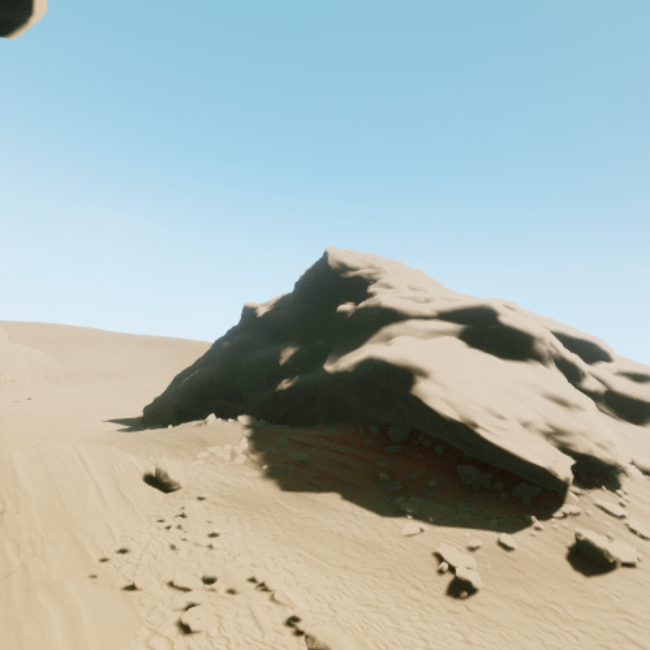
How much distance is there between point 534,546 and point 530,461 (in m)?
3.72

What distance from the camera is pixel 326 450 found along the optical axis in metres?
24.3

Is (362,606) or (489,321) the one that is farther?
(489,321)

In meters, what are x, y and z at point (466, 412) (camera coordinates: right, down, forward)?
(7.02, 4.30, 21.26)

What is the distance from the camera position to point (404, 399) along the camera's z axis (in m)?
24.5

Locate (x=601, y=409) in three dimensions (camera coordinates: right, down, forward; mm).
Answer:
(19126, 5819, 30140)

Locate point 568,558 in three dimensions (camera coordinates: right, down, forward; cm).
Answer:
(882, 845, 1583)

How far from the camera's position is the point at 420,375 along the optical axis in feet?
80.7

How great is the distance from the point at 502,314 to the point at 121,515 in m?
27.0

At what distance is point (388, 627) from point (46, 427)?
33668 millimetres

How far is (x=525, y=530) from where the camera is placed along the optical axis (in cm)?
1719

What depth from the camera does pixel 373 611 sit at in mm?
12350

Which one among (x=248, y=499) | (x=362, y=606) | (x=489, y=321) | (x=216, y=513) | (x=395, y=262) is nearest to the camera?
(x=362, y=606)

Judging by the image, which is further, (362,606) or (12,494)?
(12,494)

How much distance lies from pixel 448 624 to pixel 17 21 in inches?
691

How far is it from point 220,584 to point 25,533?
218 inches

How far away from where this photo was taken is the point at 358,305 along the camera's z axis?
38.2 m

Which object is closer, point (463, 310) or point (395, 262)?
point (463, 310)

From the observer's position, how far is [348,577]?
14.1 meters

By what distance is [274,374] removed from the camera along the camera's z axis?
1375 inches

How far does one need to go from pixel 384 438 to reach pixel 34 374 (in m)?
78.1

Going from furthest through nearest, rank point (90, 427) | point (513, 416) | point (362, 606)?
point (90, 427) → point (513, 416) → point (362, 606)

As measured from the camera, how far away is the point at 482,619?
12604 mm
